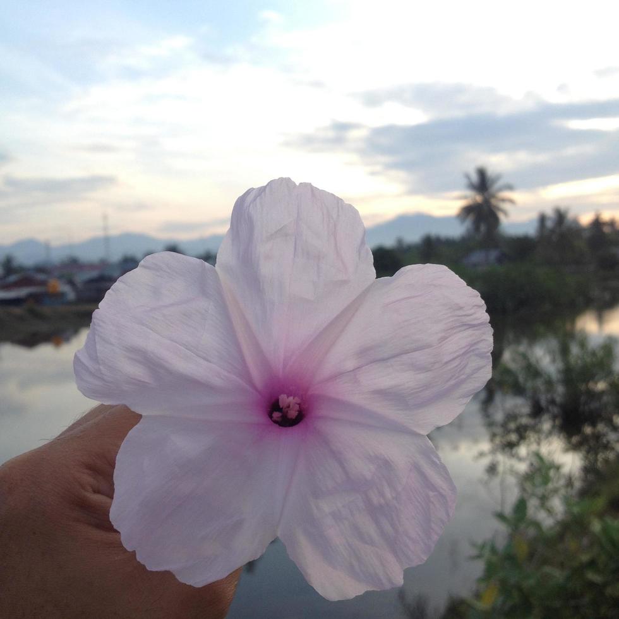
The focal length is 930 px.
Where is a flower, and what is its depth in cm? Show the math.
Location: (286, 396)
Edges: (156, 567), (406, 267)
Size in pixels = √((406 − 156)² + (567 − 267)²) = 391 px
True size ≈ 9.8 cm
Depth = focal length × true size ÷ size in pixels = 930 × 9.8 ÷ 391 = 23.3 cm
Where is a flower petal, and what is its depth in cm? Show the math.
Location: (292, 262)
Edges: (279, 368), (302, 182)
Size in pixels = √((302 − 279)² + (368 − 182)²) = 187 px
True size ≈ 4.8 cm
Depth = focal length × true size ÷ size in pixels = 930 × 4.8 ÷ 187 = 23.9 cm
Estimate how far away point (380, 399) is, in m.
0.24
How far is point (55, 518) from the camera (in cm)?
28.6
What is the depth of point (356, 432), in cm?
23.7
